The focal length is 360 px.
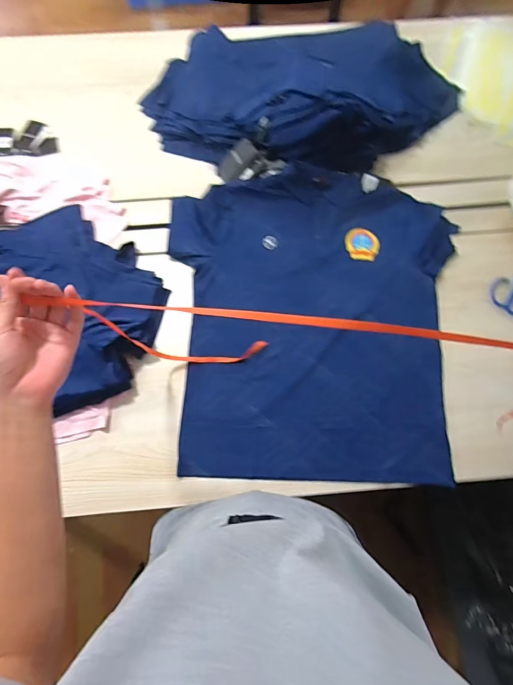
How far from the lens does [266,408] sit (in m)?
0.714

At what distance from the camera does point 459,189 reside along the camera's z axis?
85.2 centimetres

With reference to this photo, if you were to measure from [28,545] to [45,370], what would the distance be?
0.168m

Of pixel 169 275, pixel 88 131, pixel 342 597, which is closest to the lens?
pixel 342 597

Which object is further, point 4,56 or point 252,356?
point 4,56

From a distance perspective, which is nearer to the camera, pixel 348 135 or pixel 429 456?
pixel 429 456

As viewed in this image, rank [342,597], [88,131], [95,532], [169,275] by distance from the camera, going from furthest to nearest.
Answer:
[95,532]
[88,131]
[169,275]
[342,597]

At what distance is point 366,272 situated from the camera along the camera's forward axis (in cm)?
80.9

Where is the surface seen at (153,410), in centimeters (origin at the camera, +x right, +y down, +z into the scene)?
(-20.5, 13.5, 72.4)

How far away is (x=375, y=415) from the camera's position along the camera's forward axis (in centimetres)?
72.7

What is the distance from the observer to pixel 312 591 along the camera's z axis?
0.325 metres

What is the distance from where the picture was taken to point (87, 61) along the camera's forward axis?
933 mm

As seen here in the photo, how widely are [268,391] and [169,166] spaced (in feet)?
1.909

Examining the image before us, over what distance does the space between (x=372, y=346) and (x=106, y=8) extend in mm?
2348

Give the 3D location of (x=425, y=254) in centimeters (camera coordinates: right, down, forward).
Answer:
(37.7, -19.5, 80.7)

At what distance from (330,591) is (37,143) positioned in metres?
1.063

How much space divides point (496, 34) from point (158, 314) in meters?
1.142

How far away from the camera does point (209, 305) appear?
78.4 cm

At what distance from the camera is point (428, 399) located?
0.726 m

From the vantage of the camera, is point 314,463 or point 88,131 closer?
point 314,463

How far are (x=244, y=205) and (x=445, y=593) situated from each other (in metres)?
1.382

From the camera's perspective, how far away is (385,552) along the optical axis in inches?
52.25

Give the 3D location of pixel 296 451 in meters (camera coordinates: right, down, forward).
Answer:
(0.078, 0.213, 0.711)
